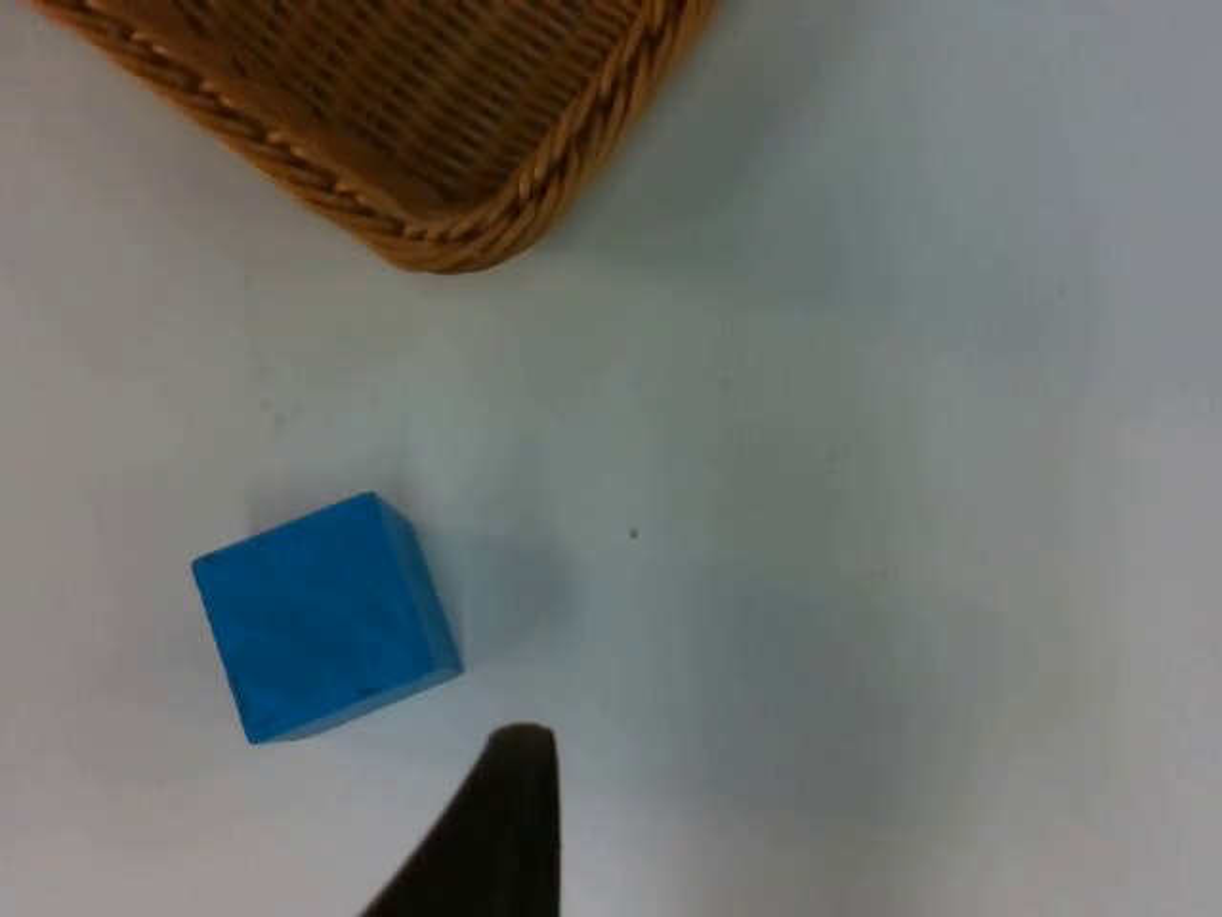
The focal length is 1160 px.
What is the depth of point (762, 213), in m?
0.361
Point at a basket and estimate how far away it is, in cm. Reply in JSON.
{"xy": [443, 128], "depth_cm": 35.8}
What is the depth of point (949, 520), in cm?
34.2
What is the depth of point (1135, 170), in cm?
35.9
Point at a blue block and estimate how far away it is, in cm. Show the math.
Position in the image: (325, 610)
Edges: (290, 523), (359, 713)
Size in pixels = √((359 - 290)² + (713 - 523)²) = 202 px
Real size ≈ 5.2 cm
Depth = focal length · real size / size in pixels = 1160 · 5.2 / 202 = 29.9 cm
